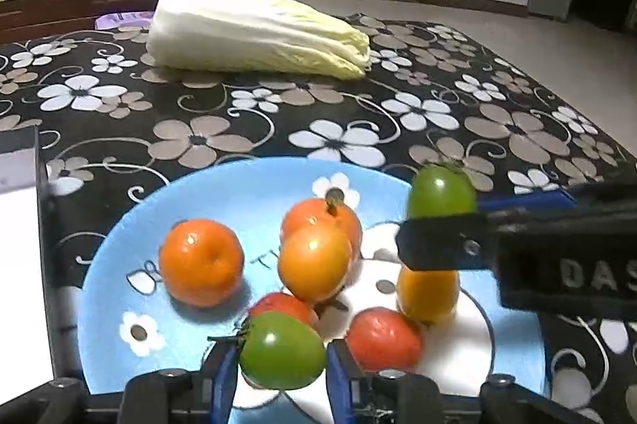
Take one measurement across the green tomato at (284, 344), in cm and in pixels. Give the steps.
Real size ≈ 2.5 cm
Edges: (275, 390), (291, 316)
Size in pixels = sqrt((291 - 275)^2 + (390 - 316)^2) = 76 px
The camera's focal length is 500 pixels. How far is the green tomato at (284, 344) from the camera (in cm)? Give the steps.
Distance = focal length * real size / size in pixels = 500 * 2.5 / 76 = 16.4 cm
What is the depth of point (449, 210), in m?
0.164
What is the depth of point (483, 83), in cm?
50.2
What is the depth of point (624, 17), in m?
3.116
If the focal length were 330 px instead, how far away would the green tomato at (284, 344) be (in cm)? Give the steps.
Distance = focal length * real size / size in pixels = 330 * 2.5 / 76 = 10.9 cm
